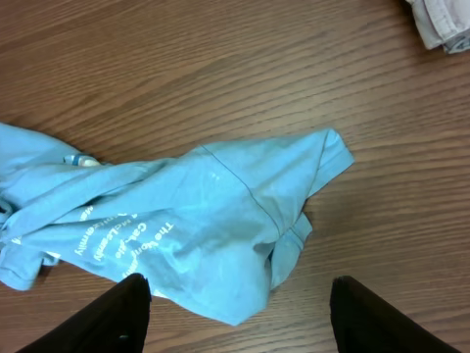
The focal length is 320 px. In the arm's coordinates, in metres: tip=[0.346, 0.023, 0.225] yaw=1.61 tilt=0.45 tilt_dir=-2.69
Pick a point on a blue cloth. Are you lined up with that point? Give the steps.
Blue cloth: pixel (190, 220)
Where the gripper would land: (282, 207)
Offset right in the image: about -0.092 m
Offset up in the image: about -0.015 m
Image right, in the arm's axes = (cos(yaw), sin(yaw)) = (cos(1.61), sin(1.61)) = (-0.039, 0.999)
Image up, in the arm's axes = (-sin(yaw), cos(yaw)) = (-0.999, -0.039)
Move = offset right * image right + offset up * image up = -0.092 * (-0.039, 0.999) + (-0.015) * (-0.999, -0.039) = (0.019, -0.091) m
Target = tip + move = (0.346, 0.023) + (0.019, -0.091) = (0.365, -0.068) m
Length of the move = sqrt(0.019^2 + (-0.091)^2) = 0.093 m
Lined up (within 0.02 m)? 0.093 >= 0.02, so no
